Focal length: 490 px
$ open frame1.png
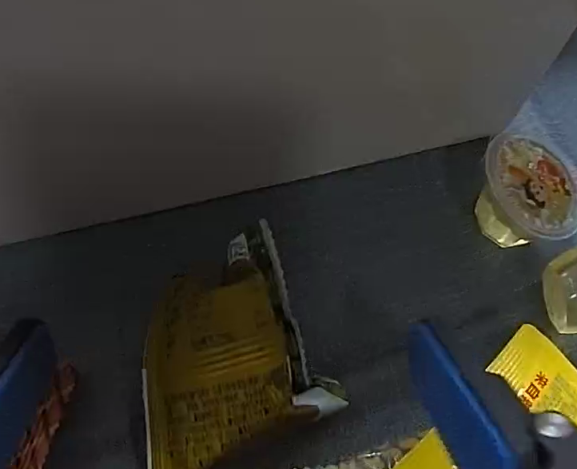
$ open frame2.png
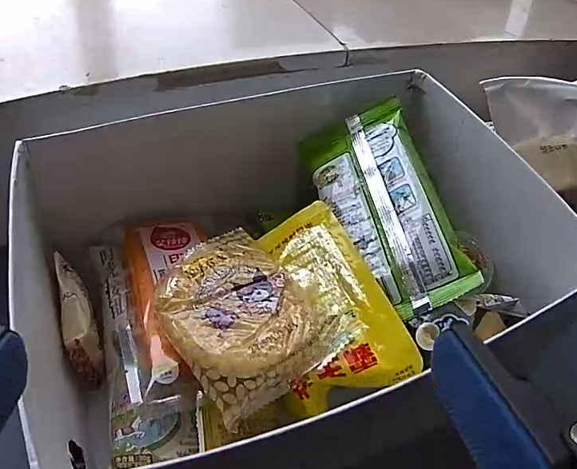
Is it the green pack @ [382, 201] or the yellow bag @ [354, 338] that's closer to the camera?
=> The yellow bag is the nearer one.
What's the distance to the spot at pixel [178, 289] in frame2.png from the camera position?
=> Roughly 9.5 in from the viewpoint.
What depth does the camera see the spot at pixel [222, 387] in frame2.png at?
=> It's about 8.4 in away.
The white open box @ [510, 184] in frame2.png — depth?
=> It's about 11.5 in away.
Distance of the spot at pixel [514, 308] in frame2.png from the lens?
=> I'd estimate 10.7 in.
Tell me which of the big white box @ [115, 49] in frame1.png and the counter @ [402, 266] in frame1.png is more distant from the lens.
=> The counter, I'd say.
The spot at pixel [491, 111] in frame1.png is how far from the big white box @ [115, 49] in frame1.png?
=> roughly 6.1 in
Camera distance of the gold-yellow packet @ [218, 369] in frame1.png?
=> It's about 4.6 in away.
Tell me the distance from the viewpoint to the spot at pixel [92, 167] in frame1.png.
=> About 5.2 in.
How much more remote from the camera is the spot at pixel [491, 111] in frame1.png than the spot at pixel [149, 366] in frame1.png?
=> Something like 2.3 in.
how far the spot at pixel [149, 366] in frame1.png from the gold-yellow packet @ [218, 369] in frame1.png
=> Roughly 1.0 in.
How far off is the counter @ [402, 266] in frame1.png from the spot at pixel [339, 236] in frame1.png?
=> It comes to 1.0 in.
